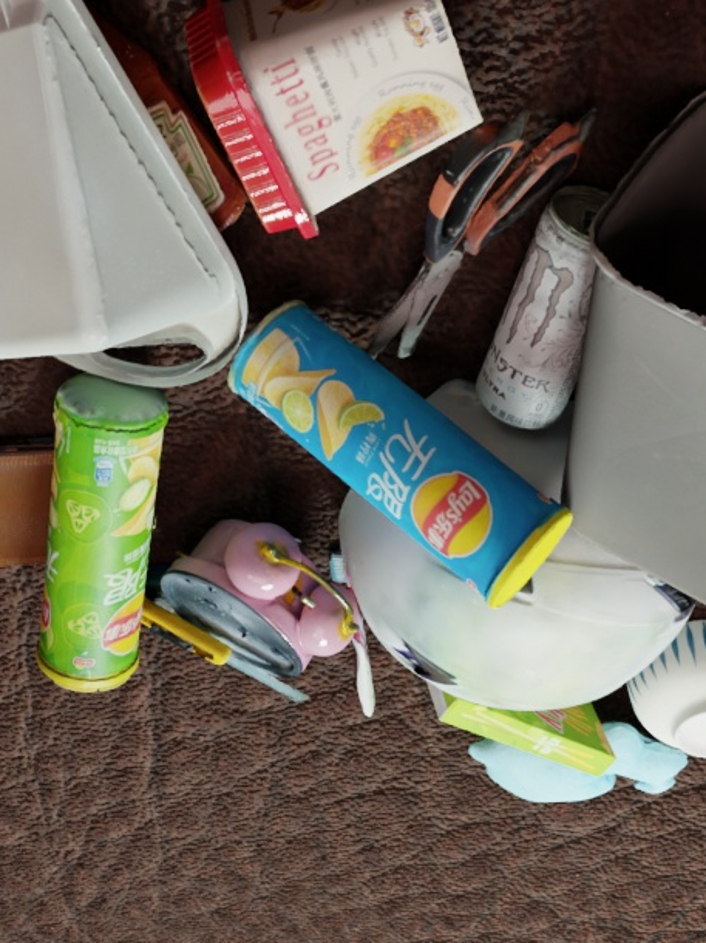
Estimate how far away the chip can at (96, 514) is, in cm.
94.1
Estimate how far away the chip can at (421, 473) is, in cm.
83.3
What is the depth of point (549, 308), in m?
0.814
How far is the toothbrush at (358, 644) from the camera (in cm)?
108.1
